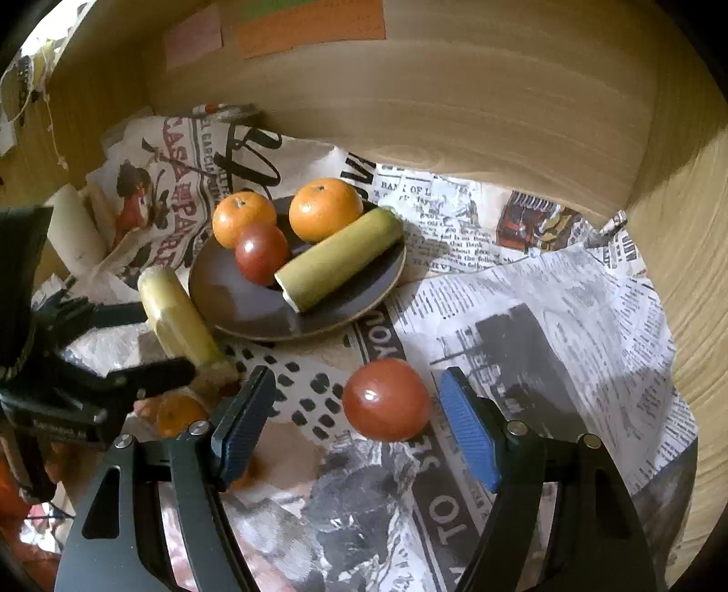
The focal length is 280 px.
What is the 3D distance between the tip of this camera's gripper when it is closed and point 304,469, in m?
0.063

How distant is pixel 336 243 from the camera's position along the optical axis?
0.672 feet

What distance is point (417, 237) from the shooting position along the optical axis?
0.922ft

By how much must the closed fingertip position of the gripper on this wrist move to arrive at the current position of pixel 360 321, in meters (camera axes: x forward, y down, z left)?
(0.075, -0.022, -0.001)

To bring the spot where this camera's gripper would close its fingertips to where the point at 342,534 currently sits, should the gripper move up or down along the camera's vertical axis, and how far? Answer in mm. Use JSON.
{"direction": "down", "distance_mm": 79}

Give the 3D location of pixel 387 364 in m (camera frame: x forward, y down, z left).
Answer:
(0.139, 0.032, -0.016)

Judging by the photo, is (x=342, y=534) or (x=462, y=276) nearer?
(x=342, y=534)

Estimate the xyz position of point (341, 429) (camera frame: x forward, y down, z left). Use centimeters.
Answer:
(15.2, 7.5, 0.9)

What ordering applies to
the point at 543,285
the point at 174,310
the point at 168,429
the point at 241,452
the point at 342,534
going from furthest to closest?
1. the point at 543,285
2. the point at 174,310
3. the point at 168,429
4. the point at 342,534
5. the point at 241,452

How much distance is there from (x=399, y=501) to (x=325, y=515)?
0.039 metres

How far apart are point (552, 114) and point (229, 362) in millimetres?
375

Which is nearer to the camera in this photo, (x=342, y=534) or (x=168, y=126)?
(x=342, y=534)

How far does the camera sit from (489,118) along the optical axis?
23.2cm

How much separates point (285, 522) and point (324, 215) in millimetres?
216

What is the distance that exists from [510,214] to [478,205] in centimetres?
4.1

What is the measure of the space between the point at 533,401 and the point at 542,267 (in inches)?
6.20

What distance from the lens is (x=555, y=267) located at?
24.4cm

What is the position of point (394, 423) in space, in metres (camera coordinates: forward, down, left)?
(0.123, 0.057, -0.018)

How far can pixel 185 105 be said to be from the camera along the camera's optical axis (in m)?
0.331

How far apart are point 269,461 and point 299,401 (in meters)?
0.043

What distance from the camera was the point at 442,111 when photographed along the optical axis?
0.249 meters

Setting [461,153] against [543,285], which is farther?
[461,153]

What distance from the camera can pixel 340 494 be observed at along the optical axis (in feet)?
0.399

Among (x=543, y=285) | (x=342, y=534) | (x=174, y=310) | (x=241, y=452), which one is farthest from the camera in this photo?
(x=543, y=285)

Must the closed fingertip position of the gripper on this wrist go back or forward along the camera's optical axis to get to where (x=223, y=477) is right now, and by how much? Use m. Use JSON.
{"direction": "back", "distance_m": 0.072}

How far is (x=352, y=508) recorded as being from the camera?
115 mm

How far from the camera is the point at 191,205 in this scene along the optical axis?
0.310 meters
